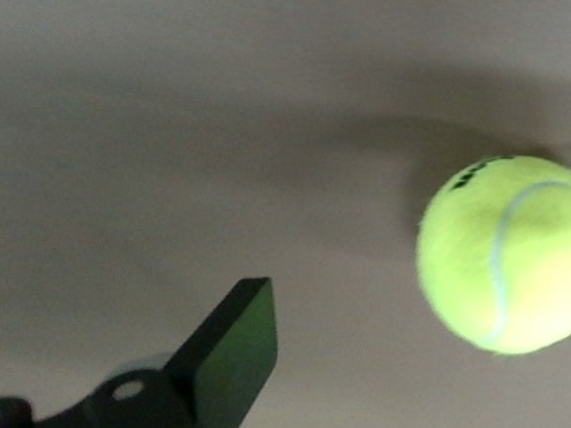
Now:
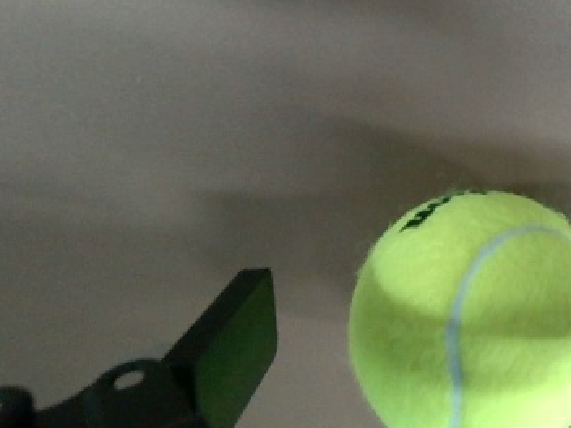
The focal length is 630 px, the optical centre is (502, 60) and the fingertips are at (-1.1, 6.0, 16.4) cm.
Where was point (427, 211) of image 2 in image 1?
[469, 175]
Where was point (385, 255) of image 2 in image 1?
[439, 210]
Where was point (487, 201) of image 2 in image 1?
[514, 165]
